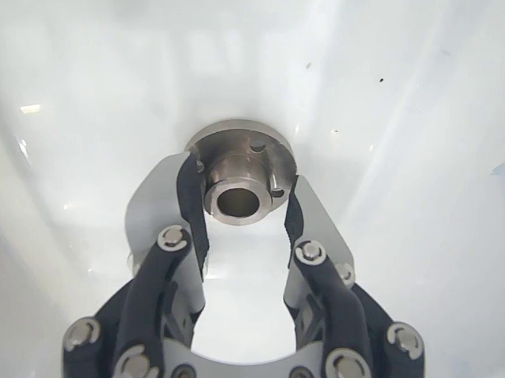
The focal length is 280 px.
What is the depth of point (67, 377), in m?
0.062
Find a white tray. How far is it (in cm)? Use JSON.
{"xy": [402, 48], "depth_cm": 10.2}
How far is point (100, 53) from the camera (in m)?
0.105
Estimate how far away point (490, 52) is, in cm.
10.1
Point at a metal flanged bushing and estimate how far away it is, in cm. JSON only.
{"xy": [239, 179], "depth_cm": 11.9}
